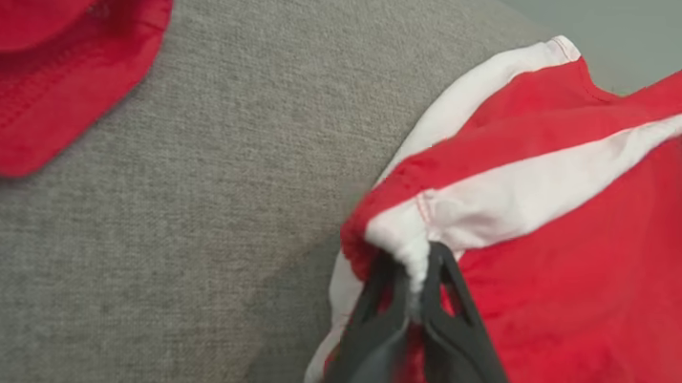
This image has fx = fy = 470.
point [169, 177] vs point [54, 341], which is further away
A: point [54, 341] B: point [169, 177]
B
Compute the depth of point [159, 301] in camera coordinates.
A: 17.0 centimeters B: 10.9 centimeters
B
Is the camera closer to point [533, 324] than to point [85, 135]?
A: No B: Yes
A
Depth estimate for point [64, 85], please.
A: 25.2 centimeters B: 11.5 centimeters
B
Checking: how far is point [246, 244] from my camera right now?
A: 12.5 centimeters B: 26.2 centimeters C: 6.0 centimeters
A
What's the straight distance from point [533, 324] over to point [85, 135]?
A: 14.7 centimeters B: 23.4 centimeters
A
